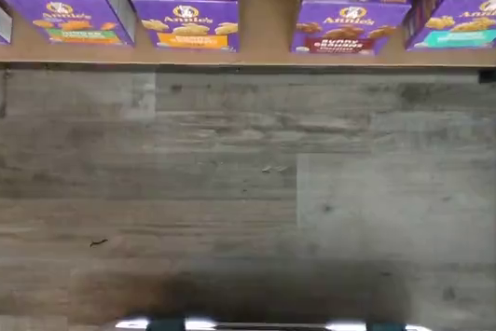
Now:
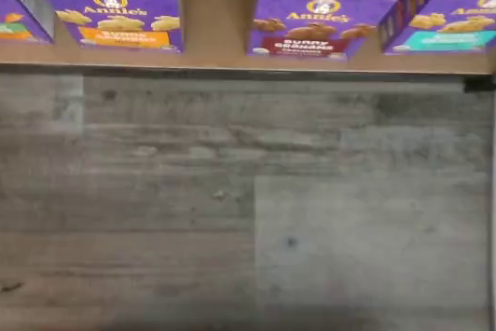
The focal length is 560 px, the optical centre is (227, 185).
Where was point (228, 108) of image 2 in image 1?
[274, 97]
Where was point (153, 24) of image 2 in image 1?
[216, 29]
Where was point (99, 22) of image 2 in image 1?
[174, 29]
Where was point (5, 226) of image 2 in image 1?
[93, 193]
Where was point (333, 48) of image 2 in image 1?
[362, 45]
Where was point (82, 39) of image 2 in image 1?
[158, 42]
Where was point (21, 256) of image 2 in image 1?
[107, 218]
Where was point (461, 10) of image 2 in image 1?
[467, 13]
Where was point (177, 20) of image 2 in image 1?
[236, 25]
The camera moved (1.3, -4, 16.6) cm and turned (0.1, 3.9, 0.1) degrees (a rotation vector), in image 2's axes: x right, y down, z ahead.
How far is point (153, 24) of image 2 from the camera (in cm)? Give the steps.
Match in image 1: (216, 29)
Lens distortion: small
Without the rotation = (216, 29) rotated by (-0.1, -3.9, -0.1) degrees = (177, 30)
Disparity in x = 177 - 153 = 24 px
Pixels from centre = 177 - 227 = -50 px
Depth = (focal length * move right - pixels from centre * move ahead) / disparity = (560 * 1.3 - (-50) * 16.6) / 24 = (728 - (-830)) / 24 = 1558 / 24 = 64.9 cm
